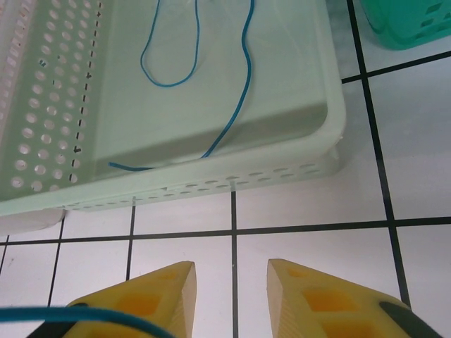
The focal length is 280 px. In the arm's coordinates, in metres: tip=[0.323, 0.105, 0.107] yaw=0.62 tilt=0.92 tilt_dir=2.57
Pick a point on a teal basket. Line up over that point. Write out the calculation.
Teal basket: at (404, 24)
Where the gripper would land: (300, 275)
Gap right in the image ≈ 0.082 m
Gap up in the image ≈ 0.129 m
Image right, in the arm's axes = (cos(yaw), sin(yaw)) = (cos(0.62), sin(0.62)) = (0.814, 0.581)
Image up, in the arm's axes = (-sin(yaw), cos(yaw)) = (-0.581, 0.814)
Move = gap right × image right + gap up × image up = 0.082 × (0.814, 0.581) + 0.129 × (-0.581, 0.814) = (-0.008, 0.153) m
Target = tip + move = (0.323, 0.105) + (-0.008, 0.153) = (0.315, 0.258) m
Distance to move = √((-0.008)² + 0.153²) = 0.153 m
Lined up before the move (within 0.02 m)? 0.153 ≥ 0.02, so no
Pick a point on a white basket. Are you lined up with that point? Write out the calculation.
White basket: at (80, 107)
Where the gripper would land: (300, 275)
Gap right in the image ≈ -0.204 m
Gap up in the image ≈ 0.170 m
Image right, in the arm's axes = (cos(yaw), sin(yaw)) = (cos(0.62), sin(0.62)) = (0.814, 0.581)
Image up, in the arm's axes = (-sin(yaw), cos(yaw)) = (-0.581, 0.814)
Move = gap right × image right + gap up × image up = -0.204 × (0.814, 0.581) + 0.170 × (-0.581, 0.814) = (-0.265, 0.020) m
Target = tip + move = (0.323, 0.105) + (-0.265, 0.020) = (0.058, 0.125) m
Distance to move = √((-0.265)² + 0.020²) = 0.266 m
Lined up (within 0.02 m)? 0.266 ≥ 0.02, so no
